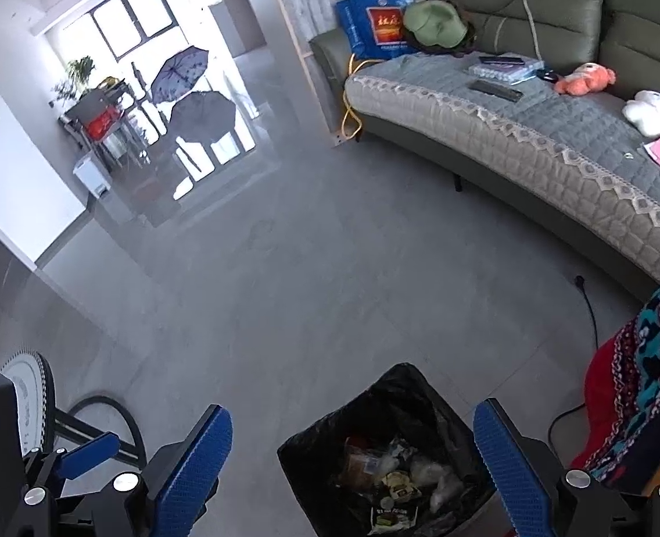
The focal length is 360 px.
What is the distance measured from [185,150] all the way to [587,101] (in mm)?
2725

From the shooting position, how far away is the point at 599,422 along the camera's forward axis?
518mm

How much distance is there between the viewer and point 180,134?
2996mm

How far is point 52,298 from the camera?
1.947 m

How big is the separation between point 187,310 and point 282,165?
924mm

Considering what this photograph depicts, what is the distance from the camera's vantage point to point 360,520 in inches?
25.95

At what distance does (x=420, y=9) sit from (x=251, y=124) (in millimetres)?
1618

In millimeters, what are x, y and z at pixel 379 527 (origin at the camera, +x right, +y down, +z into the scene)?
(103, 567, 633)

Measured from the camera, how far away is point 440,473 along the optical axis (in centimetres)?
66.5

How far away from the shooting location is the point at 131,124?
321.4 centimetres

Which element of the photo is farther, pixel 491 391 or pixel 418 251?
pixel 418 251

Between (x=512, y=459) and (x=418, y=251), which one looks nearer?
(x=512, y=459)

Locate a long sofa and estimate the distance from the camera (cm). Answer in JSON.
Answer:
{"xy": [557, 155], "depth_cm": 69.0}

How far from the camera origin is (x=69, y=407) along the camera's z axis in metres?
1.220

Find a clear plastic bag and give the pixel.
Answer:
[445,483]

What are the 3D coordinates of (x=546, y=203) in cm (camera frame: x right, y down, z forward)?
(56.1, -18.8, 80.4)

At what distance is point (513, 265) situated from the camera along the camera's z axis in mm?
1020

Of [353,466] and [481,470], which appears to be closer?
[481,470]

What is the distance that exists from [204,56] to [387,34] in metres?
3.334
